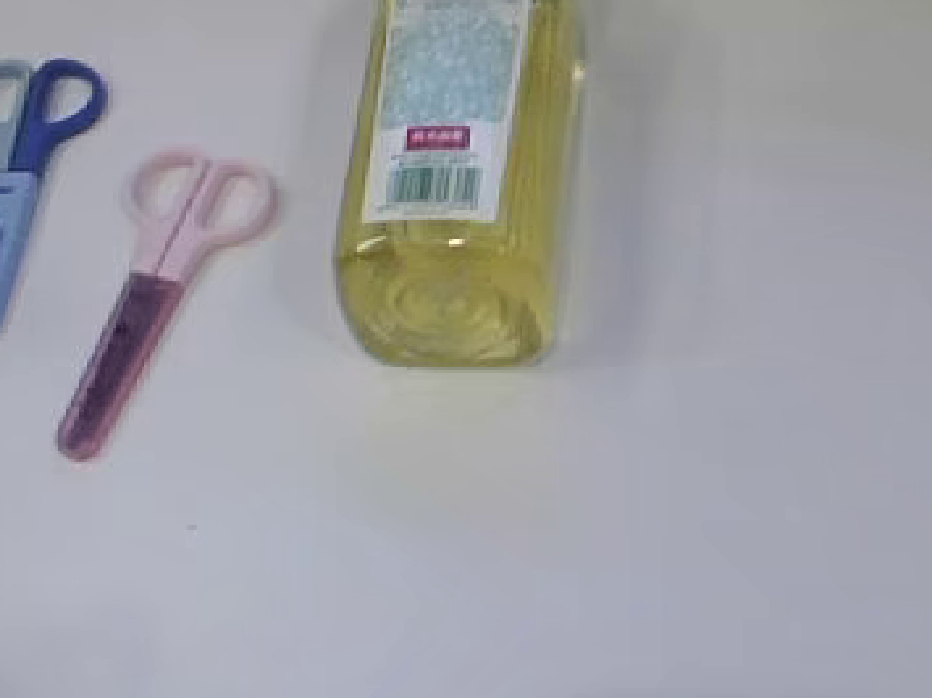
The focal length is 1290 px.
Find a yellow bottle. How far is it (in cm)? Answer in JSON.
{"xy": [479, 51], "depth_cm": 36.8}
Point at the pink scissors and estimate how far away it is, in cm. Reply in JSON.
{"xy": [182, 234], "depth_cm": 43.1}
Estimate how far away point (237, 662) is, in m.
0.365
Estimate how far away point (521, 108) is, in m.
0.361
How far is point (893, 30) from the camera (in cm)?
42.7
